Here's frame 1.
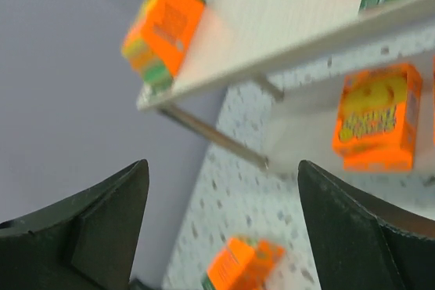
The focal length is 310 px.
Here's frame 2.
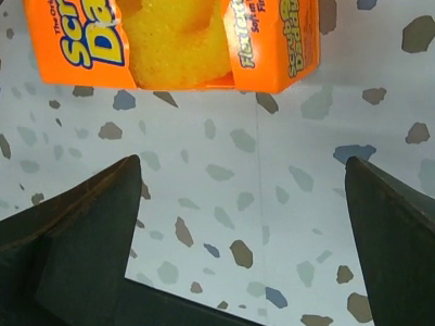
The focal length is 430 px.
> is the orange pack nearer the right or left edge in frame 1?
right
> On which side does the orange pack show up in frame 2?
left
